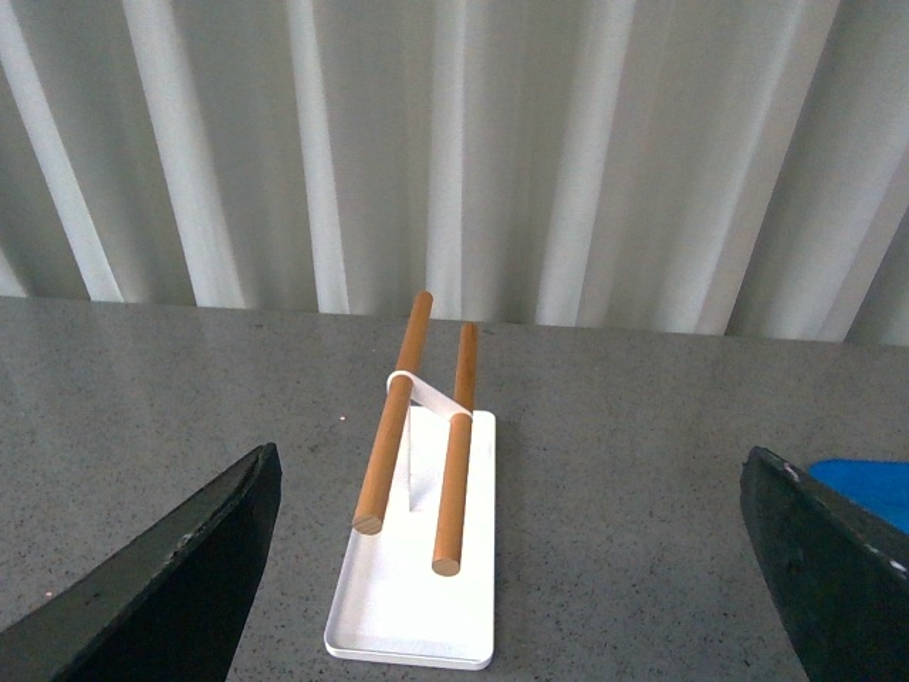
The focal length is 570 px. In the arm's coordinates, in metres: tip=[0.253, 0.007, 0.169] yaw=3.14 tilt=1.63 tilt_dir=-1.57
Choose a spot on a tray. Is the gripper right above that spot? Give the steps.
Tray: pixel (414, 625)
Where the gripper would land: below the image
Error right in the image: about -0.026 m
Error up in the image: about 0.164 m
Image right, in the arm's axes = (cos(yaw), sin(yaw)) = (cos(3.14), sin(3.14)) = (-1.000, 0.002)
Image up, in the arm's axes = (-sin(yaw), cos(yaw)) = (-0.002, -1.000)
Move = error right * image right + error up * image up = -0.026 * (-1.000, 0.002) + 0.164 * (-0.002, -1.000) = (0.026, -0.164) m
Goal = tip + move = (0.253, 0.007) + (0.026, -0.164) = (0.279, -0.157) m
Length of the move = sqrt(0.026^2 + (-0.164)^2) = 0.166 m
Lined up (within 0.02 m)? 0.166 >= 0.02, so no
